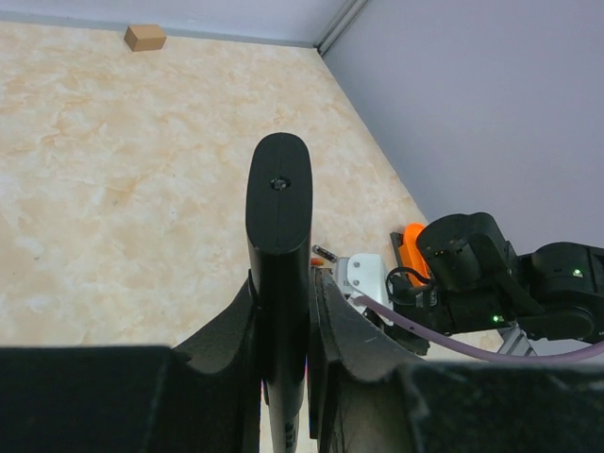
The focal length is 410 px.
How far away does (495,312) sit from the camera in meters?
0.388

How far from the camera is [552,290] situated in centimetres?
34.9

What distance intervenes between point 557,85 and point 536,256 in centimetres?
42.3

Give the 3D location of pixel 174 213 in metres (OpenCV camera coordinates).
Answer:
(-0.153, -0.015, 0.483)

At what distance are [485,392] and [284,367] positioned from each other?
3.20 inches

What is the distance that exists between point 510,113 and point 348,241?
1.225 feet

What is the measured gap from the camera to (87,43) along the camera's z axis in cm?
53.0

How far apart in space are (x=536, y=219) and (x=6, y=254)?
78.1 cm

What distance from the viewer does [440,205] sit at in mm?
844

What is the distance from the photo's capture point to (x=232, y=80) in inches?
26.31

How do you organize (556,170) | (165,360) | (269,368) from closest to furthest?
(165,360) → (269,368) → (556,170)

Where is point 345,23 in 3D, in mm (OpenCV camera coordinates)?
(94, -437, 876)

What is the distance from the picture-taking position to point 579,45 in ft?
2.076

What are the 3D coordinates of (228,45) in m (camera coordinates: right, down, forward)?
(-0.128, -0.316, 0.707)

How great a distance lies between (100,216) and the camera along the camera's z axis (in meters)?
0.430

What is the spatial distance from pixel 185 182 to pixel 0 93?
0.712 feet

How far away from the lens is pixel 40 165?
1.369 ft

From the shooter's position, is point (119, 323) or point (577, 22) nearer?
point (119, 323)

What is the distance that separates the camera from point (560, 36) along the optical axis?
645 millimetres

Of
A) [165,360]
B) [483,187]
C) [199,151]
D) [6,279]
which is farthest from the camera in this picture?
[483,187]

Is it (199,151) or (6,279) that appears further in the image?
(199,151)

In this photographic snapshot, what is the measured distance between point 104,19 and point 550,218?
0.780m

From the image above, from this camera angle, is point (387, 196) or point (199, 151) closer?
point (199, 151)
